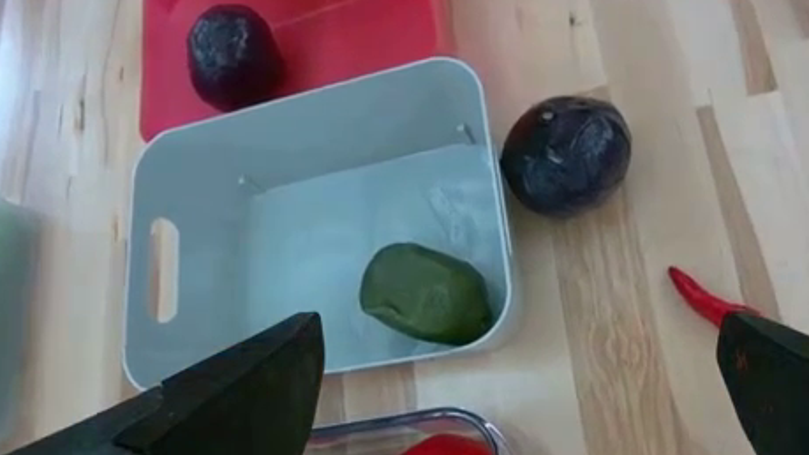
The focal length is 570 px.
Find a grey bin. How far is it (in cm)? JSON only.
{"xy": [164, 254], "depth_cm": 33.5}
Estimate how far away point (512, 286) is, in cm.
23.7
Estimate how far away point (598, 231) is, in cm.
31.3
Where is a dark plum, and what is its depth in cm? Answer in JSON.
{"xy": [566, 152], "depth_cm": 27.0}
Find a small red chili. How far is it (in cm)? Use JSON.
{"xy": [700, 291], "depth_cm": 28.4}
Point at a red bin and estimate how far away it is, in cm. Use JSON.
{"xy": [341, 7], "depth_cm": 39.6}
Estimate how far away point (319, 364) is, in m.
0.107
